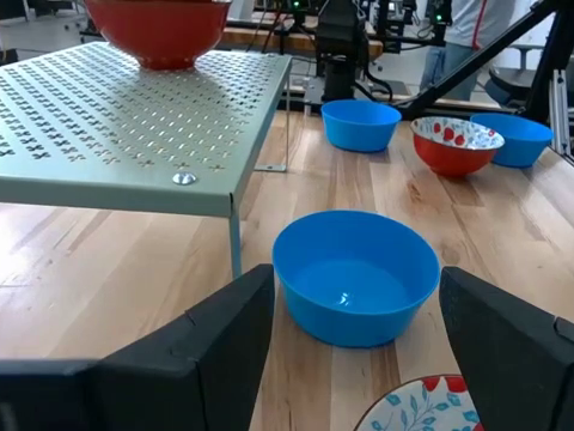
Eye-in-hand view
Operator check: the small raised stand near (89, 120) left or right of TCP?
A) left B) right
A)
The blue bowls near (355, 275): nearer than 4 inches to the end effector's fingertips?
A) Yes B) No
B)
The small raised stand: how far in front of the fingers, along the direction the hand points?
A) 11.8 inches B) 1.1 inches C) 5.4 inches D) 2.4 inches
C)
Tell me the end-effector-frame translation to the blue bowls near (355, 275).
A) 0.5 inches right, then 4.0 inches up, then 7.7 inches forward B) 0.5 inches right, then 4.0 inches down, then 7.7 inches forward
B)
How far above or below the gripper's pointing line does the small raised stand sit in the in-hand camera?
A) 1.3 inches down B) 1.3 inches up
B)
